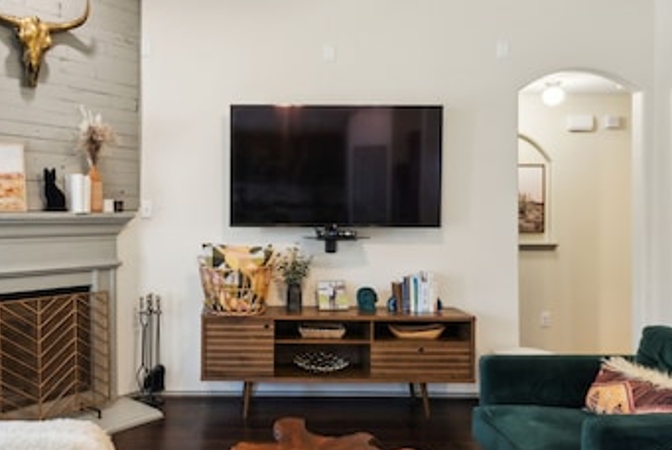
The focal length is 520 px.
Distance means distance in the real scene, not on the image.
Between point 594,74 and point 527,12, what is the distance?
643mm

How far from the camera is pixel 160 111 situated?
345 centimetres

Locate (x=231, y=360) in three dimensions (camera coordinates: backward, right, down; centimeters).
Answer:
(-320, -68, 85)

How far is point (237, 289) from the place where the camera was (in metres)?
3.21

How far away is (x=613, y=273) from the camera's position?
531cm

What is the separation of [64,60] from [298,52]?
1.58 metres

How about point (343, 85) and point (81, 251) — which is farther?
point (343, 85)

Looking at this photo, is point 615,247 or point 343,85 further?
point 615,247

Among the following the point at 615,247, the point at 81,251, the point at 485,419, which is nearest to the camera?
the point at 485,419

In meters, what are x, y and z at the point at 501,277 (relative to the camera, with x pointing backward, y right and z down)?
(-3.94, 1.09, 0.36)

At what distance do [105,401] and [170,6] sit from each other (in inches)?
107

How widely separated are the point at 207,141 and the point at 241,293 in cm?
110

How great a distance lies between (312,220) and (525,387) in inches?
62.4

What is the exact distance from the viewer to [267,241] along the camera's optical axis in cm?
364

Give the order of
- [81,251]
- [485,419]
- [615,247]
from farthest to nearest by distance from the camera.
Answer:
1. [615,247]
2. [81,251]
3. [485,419]

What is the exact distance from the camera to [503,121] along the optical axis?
392 cm

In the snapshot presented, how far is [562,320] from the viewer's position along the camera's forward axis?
525 centimetres

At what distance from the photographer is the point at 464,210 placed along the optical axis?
389cm

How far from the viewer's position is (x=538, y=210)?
17.2ft

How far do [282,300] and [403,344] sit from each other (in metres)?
0.84

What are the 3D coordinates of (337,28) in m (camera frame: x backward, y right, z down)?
(-3.68, -0.02, -1.38)

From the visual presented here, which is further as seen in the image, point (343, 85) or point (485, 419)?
point (343, 85)

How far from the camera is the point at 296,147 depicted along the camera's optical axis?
3.52 meters
